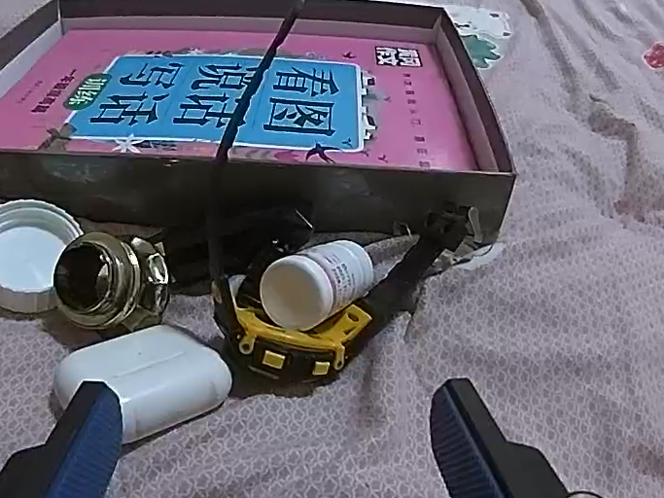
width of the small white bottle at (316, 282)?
2.5cm
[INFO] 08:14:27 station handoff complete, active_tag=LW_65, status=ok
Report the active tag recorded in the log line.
The active tag is LW_65.
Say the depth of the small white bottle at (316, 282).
20.6cm
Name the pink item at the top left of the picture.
It is a pink book with a blue panel of Chinese characters on its cover.
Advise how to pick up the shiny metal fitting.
Grip it firmly; its surface may be slippery.
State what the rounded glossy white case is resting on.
a patterned cloth
